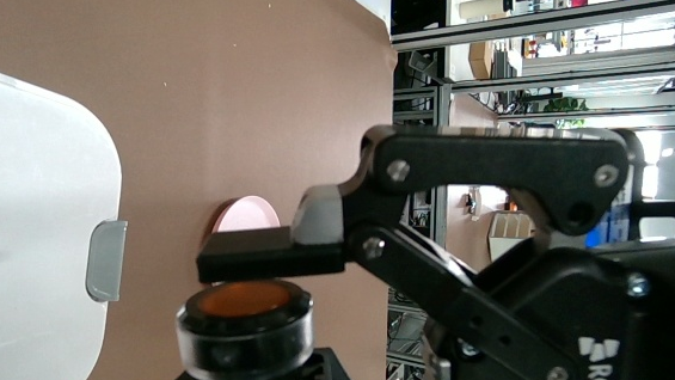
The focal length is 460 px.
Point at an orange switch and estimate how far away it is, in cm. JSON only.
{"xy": [246, 324], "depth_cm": 11.2}
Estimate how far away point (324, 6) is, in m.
0.953
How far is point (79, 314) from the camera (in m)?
0.348
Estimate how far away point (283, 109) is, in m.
0.839
